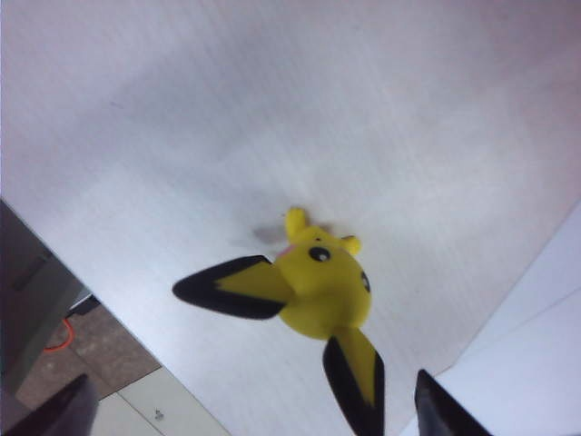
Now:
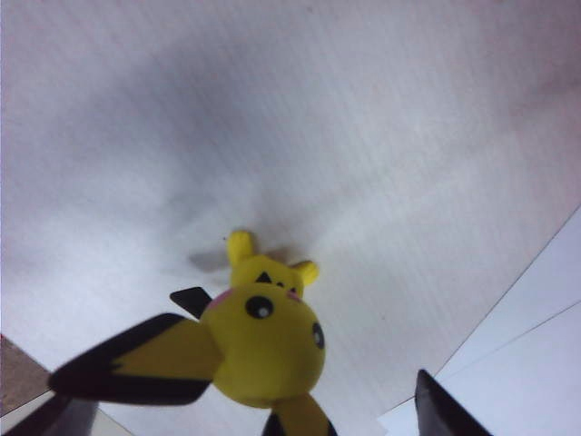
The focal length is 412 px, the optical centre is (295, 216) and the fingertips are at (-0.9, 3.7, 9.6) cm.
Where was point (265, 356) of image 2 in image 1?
[326, 289]
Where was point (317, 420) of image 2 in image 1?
[367, 347]
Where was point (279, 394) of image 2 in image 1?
[335, 324]
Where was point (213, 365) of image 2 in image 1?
[287, 293]
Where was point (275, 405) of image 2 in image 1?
[333, 332]
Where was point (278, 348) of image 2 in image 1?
[335, 284]
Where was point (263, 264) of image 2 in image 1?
[317, 231]
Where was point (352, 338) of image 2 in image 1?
[389, 309]
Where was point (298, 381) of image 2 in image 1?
[351, 315]
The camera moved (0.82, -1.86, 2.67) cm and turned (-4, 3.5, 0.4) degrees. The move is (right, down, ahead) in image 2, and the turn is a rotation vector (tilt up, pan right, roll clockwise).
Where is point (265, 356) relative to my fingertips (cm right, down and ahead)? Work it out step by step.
In image 1: (326, 289)
Lens distortion: small
With the camera's turn undone = (326, 289) rotated by (4, -3.5, -0.4) degrees = (301, 259)
Disparity in y = 259 - 356 = -97 px
Pixels from centre = 259 - 216 = 43 px
Depth = (focal length · move down - pixels from centre · move ahead) / disparity = (412 · (-1.86) - 43 · 2.67) / (-97) = (-766.32 - 114.81) / (-97) = -881.13 / (-97) = 9.1 cm
Right of the camera = (x - centre x) · depth / focal length = (265 - 295) · 9.1 / 412 = -0.7 cm
Down from the camera = (y - centre y) · depth / focal length = (356 - 216) · 9.1 / 412 = 3.1 cm
Offset = (right, down, depth) - fingertips = (-0.7, 3.1, 9.1) - (-0.9, 3.7, 9.6) = (0.2, -0.6, -0.5) cm
Is that point where the fingertips would close? yes
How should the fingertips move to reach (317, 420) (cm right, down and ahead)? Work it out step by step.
In image 1: (367, 347)
Lens distortion: small
With the camera's turn undone = (367, 347) rotated by (4, -3.5, -0.4) degrees = (341, 315)
Disparity in y = 315 - 420 = -105 px
Pixels from centre = 315 - 216 = 99 px
Depth = (focal length · move down - pixels from centre · move ahead) / disparity = (412 · (-1.86) - 99 · 2.67) / (-105) = (-766.32 - 264.33) / (-105) = -1030.65 / (-105) = 9.8 cm
Right of the camera = (x - centre x) · depth / focal length = (317 - 295) · 9.8 / 412 = 0.5 cm
Down from the camera = (y - centre y) · depth / focal length = (420 - 216) · 9.8 / 412 = 4.9 cm
Offset = (right, down, depth) - fingertips = (0.5, 4.9, 9.8) - (-0.9, 3.7, 9.6) = (1.4, 1.2, 0.2) cm
Is that point where the fingertips would close? maybe
